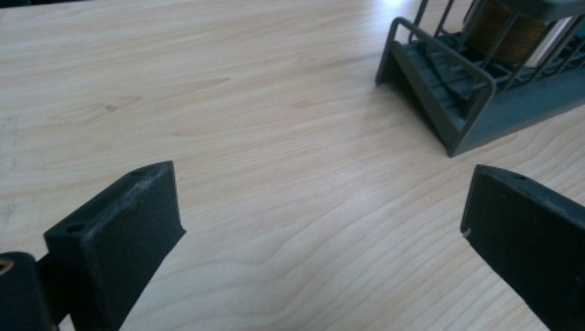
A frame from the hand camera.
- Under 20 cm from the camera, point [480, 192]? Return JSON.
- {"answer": true}
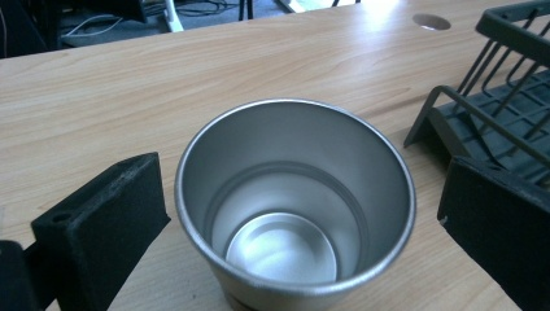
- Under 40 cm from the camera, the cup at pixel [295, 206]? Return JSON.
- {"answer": true}
